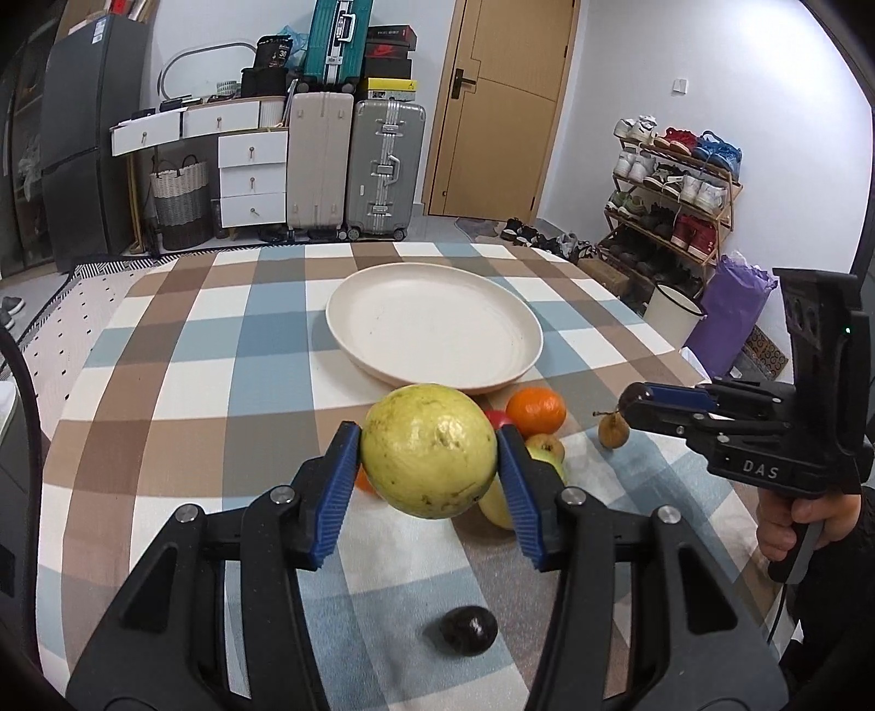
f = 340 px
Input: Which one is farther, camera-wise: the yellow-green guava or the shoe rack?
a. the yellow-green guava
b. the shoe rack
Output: b
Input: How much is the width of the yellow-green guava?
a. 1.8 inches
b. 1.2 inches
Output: a
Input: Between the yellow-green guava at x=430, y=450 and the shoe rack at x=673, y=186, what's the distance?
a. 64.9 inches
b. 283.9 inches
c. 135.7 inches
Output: a
